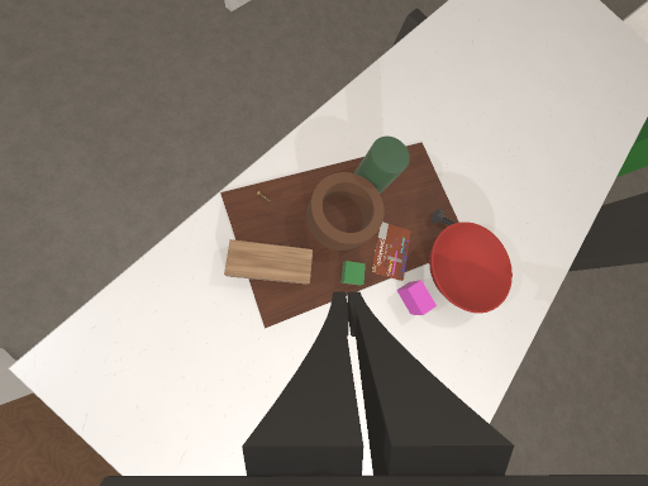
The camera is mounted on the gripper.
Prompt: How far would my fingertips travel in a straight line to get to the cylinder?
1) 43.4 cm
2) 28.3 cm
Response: 2

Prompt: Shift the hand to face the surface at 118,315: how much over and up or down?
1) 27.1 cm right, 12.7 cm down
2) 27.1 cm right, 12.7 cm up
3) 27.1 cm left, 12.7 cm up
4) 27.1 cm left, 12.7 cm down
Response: 4

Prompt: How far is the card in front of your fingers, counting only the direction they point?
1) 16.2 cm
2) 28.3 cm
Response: 2

